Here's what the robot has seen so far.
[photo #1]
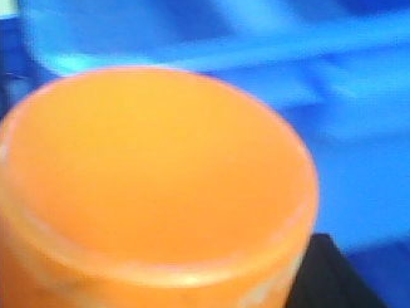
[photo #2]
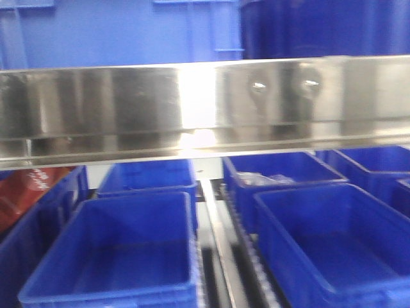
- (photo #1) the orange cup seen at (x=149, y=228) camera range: 7.9 centimetres.
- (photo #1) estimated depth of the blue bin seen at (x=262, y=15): 55.4 centimetres.
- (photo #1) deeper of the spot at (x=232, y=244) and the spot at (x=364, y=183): The spot at (x=364, y=183).
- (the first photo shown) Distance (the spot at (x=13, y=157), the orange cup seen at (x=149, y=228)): 2.1 centimetres.
